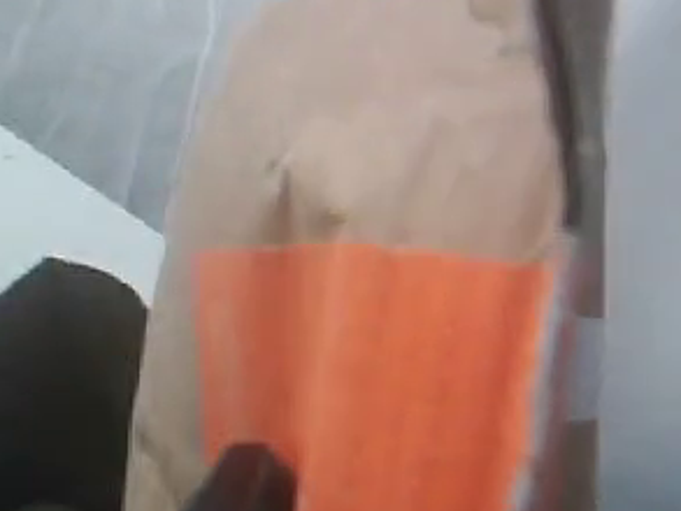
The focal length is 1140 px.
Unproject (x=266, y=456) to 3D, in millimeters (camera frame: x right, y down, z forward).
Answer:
(-8, 21, 118)

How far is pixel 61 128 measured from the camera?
89.1 centimetres

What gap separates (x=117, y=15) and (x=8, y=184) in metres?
0.14

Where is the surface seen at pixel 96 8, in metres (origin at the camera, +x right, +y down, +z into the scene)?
(-0.176, -0.179, 0.828)

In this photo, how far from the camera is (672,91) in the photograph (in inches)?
24.50

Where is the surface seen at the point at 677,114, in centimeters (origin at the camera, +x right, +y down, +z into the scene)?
(18.5, -7.7, 62.6)

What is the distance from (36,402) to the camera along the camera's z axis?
1.189 ft

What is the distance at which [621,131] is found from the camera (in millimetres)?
647

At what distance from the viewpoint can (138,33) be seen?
2.681 ft

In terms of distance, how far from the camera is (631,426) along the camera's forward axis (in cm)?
73.2

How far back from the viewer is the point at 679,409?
70.7cm

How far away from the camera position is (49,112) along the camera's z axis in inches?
35.11

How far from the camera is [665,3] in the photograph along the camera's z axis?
0.60 meters
